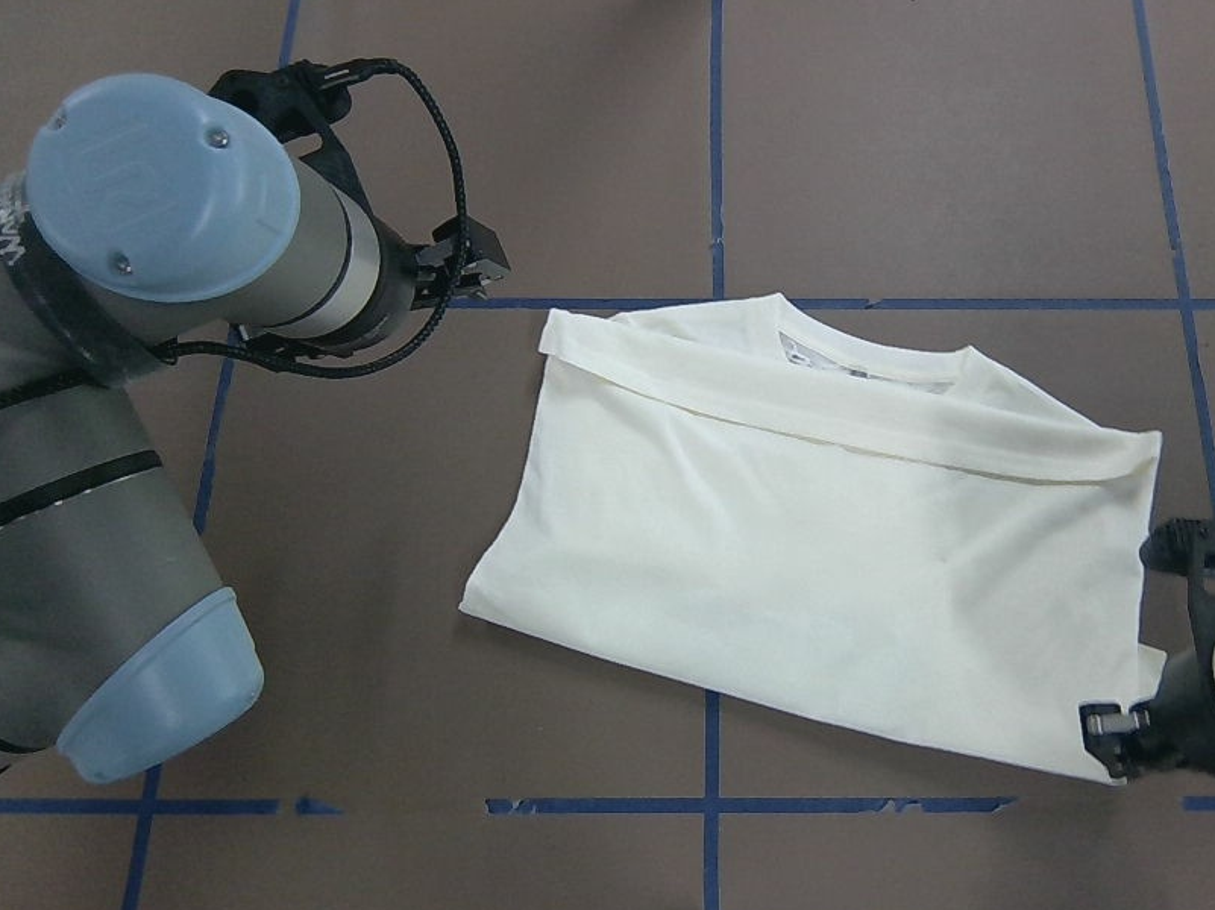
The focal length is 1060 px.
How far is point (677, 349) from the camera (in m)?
0.876
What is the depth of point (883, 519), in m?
0.814
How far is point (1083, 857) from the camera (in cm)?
74.6
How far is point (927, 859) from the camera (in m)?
0.746
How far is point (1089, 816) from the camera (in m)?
0.757
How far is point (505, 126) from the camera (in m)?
0.966
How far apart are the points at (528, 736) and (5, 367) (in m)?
0.477
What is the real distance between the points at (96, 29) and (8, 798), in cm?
68.4
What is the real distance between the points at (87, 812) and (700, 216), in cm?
65.1
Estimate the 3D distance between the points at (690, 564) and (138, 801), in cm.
42.5
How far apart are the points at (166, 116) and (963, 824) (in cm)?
65.8
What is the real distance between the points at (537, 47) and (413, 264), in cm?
50.6
